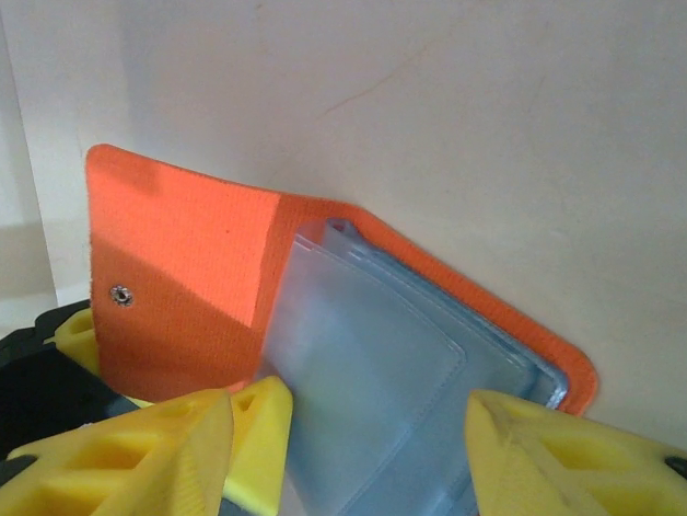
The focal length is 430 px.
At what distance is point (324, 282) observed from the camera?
0.404ft

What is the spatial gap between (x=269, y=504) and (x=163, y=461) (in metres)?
0.07

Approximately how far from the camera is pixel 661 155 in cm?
6.9

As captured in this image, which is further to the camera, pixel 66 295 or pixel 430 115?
pixel 66 295

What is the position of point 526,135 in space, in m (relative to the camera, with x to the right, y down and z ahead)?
(0.036, -0.024, 0.084)

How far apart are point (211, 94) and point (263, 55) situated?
0.04 meters

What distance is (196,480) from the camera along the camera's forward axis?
0.07m

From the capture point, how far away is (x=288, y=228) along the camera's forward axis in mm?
123

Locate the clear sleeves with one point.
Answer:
(367,355)

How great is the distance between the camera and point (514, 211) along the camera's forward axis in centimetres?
8.8

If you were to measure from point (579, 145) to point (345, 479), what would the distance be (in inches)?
4.48

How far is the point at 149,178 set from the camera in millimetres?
120

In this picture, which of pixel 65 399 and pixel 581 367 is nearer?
pixel 581 367

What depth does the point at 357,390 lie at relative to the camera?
12.3cm

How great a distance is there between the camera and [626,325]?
3.07 inches

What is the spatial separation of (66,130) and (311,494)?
32.6cm

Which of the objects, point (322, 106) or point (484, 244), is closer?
point (484, 244)

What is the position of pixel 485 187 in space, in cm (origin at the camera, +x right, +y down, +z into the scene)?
(3.0, -1.5, 9.2)
